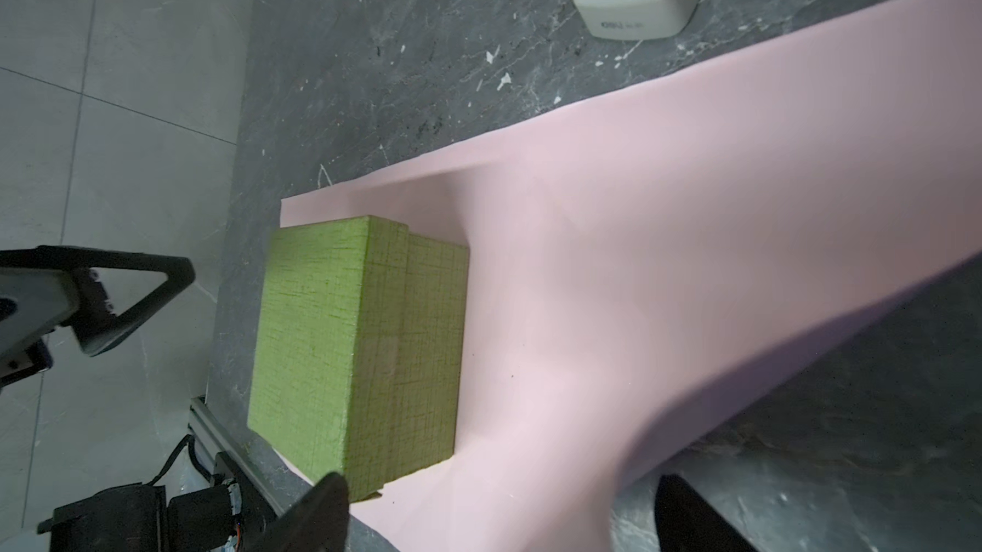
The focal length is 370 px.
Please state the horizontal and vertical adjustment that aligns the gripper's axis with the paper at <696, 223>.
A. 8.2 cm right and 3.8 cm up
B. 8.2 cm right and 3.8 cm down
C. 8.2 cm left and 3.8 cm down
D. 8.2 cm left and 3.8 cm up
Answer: A
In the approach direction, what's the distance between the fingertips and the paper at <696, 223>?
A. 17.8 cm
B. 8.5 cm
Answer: B
